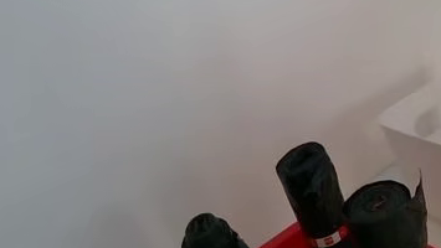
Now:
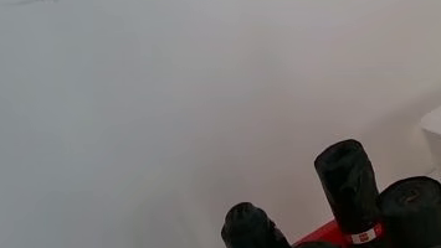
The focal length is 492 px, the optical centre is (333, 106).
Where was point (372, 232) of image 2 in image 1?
[336, 235]
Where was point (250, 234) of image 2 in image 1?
[213, 247]
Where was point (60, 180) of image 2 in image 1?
[0, 198]
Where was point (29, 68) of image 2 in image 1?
out of view
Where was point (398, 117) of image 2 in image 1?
[356, 114]
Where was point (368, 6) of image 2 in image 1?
[323, 3]
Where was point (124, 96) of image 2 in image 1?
[69, 104]
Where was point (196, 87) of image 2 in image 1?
[147, 92]
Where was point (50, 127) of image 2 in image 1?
out of view
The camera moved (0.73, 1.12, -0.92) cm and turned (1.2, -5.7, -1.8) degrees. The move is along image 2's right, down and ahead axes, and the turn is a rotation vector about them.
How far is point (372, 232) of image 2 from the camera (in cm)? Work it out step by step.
Same point in image 1: (336, 235)
Lens distortion: small
Without the rotation = (336, 235) rotated by (-1.2, 5.7, 1.8) degrees = (381, 248)
Disparity in y = 248 − 232 = 16 px
Pixels from centre = 248 − 106 = 142 px
Depth = (focal length × move down − pixels from centre × move ahead) ÷ disparity = (492 × 1.12 − 142 × (-0.92)) ÷ 16 = (551.04 − (-130.64)) ÷ 16 = 681.68 ÷ 16 = 42.6 cm
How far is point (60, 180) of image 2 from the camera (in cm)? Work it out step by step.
Same point in image 1: (0, 198)
Lens distortion: too large to triangulate
Depth ≈ 45.0 cm
